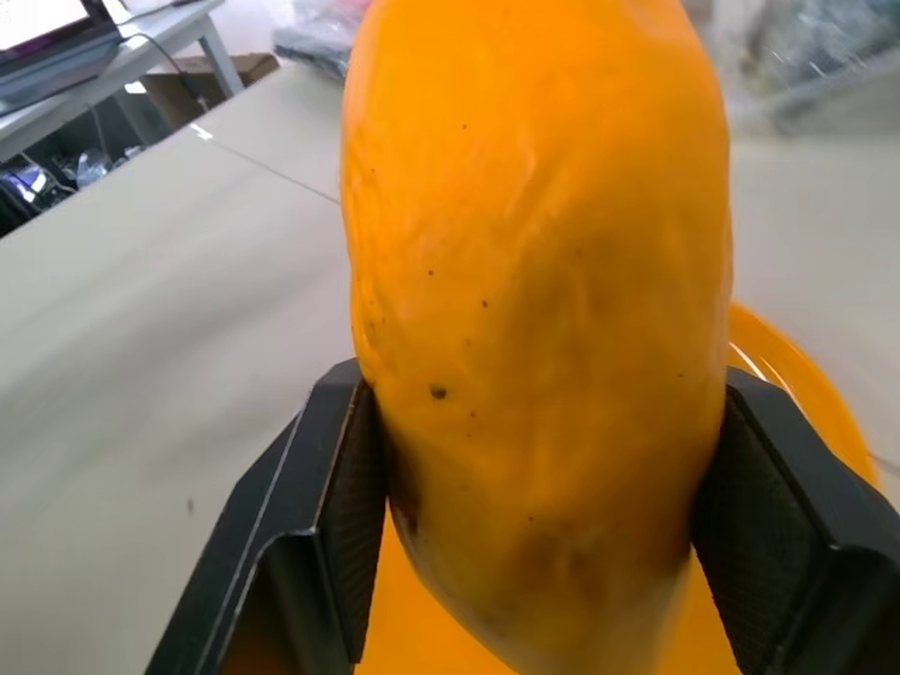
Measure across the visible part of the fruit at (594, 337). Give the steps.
Real size: about 4.5 cm
Edge pixels: (355, 337), (727, 337)
Size in pixels = 727 - 355 = 372 px
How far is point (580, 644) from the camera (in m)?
0.071
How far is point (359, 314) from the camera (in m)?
0.069
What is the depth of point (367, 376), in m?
0.072
